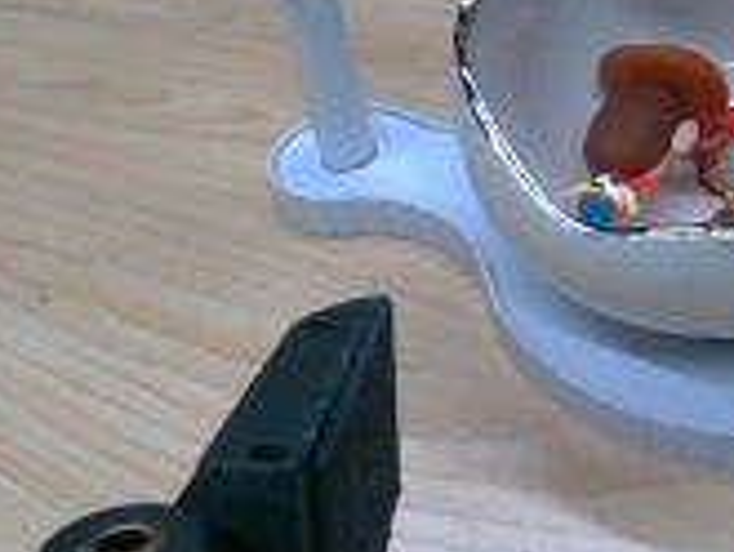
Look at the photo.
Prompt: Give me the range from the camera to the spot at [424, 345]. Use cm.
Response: Looks like 29.2 cm.

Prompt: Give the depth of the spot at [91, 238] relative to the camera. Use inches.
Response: About 14.6 in from the camera.

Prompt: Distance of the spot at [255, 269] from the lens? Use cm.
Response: It's 33.7 cm away.

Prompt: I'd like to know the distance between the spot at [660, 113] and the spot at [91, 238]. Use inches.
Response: It's about 8.3 in.

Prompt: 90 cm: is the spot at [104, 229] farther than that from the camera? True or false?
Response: false

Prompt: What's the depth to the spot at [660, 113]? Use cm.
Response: 26.5 cm or so.

